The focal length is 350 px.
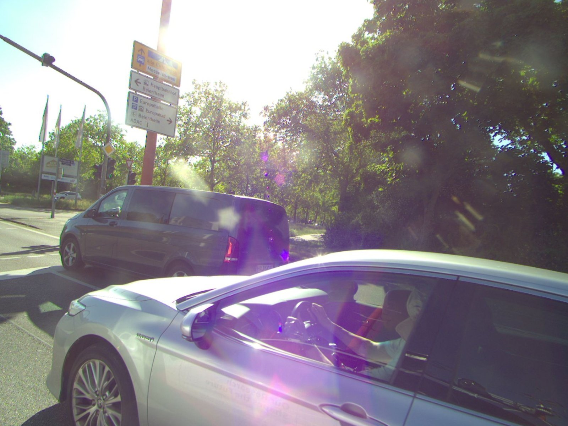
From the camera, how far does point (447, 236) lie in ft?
50.4

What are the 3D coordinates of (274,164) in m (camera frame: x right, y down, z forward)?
(-0.85, -4.04, 30.88)

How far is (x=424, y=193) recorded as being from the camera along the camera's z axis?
13055 millimetres

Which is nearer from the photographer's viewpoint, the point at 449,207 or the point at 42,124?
the point at 449,207

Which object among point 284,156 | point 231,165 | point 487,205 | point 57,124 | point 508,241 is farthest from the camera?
point 57,124

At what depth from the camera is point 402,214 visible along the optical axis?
710 inches

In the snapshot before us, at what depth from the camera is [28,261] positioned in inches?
292

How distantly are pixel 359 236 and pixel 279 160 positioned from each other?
60.2 ft

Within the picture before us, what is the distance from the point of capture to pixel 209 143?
1330 inches

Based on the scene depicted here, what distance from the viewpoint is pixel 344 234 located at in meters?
17.7

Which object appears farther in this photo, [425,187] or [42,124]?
[42,124]

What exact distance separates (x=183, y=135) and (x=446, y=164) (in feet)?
88.3

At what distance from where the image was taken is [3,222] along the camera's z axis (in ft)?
49.1

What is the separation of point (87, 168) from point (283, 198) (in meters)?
24.5

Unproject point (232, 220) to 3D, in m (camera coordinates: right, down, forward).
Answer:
(-0.77, 0.11, 5.17)

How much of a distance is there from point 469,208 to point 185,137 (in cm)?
2781

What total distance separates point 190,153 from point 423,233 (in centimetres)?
2505

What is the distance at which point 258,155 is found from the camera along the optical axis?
33.3 metres

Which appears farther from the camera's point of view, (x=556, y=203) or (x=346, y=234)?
(x=346, y=234)

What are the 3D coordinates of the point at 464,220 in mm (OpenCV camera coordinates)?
(7442, 309, 14865)

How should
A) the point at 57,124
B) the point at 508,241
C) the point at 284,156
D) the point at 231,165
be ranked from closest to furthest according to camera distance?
1. the point at 508,241
2. the point at 284,156
3. the point at 231,165
4. the point at 57,124

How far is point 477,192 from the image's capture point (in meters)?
16.2

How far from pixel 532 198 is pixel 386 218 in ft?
18.7
